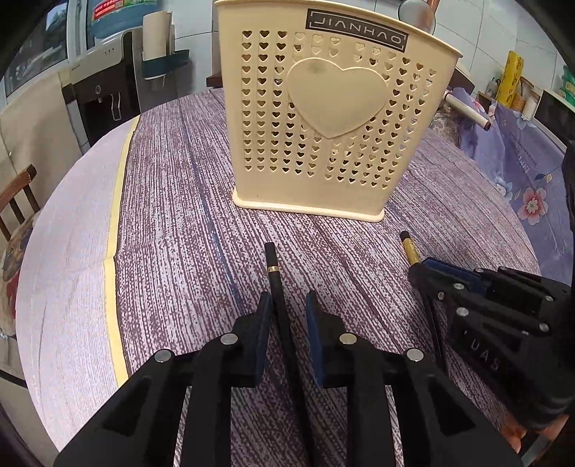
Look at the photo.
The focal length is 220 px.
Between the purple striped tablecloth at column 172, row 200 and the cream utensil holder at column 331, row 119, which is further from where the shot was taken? purple striped tablecloth
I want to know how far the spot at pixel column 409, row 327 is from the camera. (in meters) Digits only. 0.124
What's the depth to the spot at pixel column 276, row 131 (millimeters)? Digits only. 126
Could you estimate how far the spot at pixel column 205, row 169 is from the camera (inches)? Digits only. 8.0
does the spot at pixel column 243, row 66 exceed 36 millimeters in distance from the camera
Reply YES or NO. YES
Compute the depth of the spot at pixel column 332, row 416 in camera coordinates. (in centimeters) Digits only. 9.0
